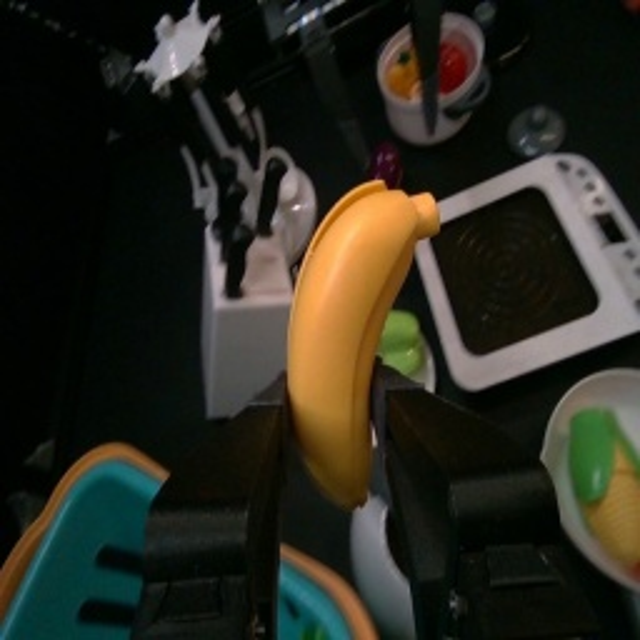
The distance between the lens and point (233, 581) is 7 cm.
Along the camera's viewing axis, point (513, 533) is 7 cm out.
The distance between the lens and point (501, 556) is 7 cm.
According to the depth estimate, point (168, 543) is 7 cm from the camera.
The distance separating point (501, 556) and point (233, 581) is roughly 5 cm.
